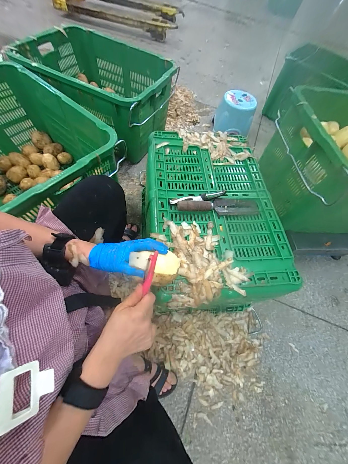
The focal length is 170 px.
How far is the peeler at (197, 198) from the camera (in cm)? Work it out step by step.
Endpoints: (168, 202), (226, 193)
Physical span ≈ 17.3 cm
Apparent span = sqrt((226 - 168)^2 + (202 - 193)^2) = 59 px
Depth = focal length * physical span / apparent span = 170 * 17.3 / 59 = 49.8 cm
